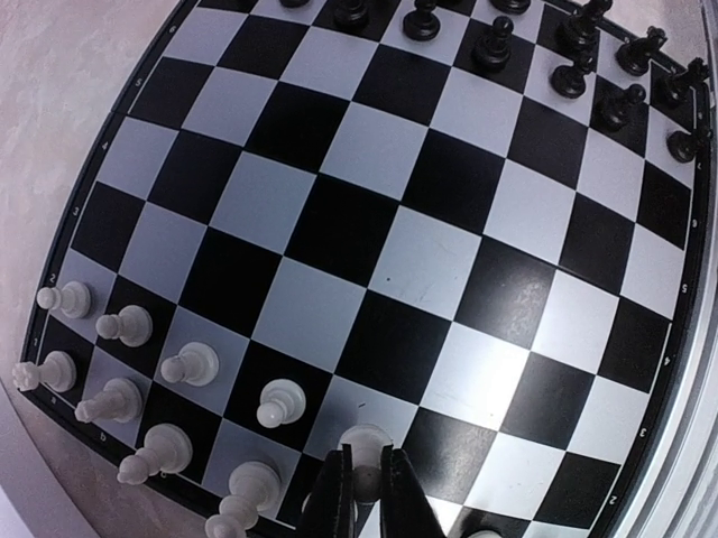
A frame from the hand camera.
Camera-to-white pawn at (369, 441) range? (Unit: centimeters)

about 9.6 cm

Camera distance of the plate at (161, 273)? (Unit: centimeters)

The camera can't see the plate from here.

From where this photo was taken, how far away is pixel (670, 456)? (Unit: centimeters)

about 13.8 cm

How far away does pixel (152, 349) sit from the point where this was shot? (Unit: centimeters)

about 13.5 cm

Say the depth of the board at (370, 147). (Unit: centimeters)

about 14.1 cm

